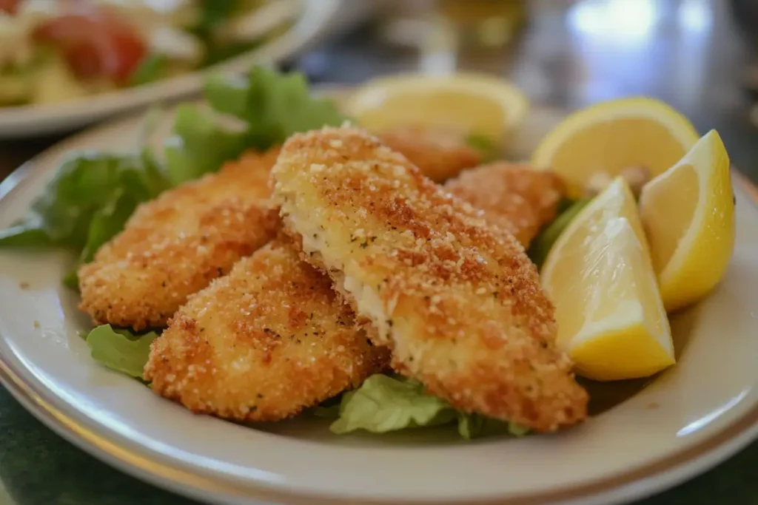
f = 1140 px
Input: Find the distance between the surface at (696,248) and the lemon wedge at (608,292).
Output: Around 3.4 cm.
Input: Does the surface at (371,102) fall at a range of less than 30 cm from the camera? Yes or no?
Output: no
Input: What is the depth value of the lemon wedge at (608,292)?
Output: 30.7 cm, roughly.
Input: How far does the camera sit from the tomato slice at (95,43)?
Output: I'd say 55.3 cm.
Input: Is the surface at (364,434) less than 14 cm out from the lens? Yes or no?
Output: no
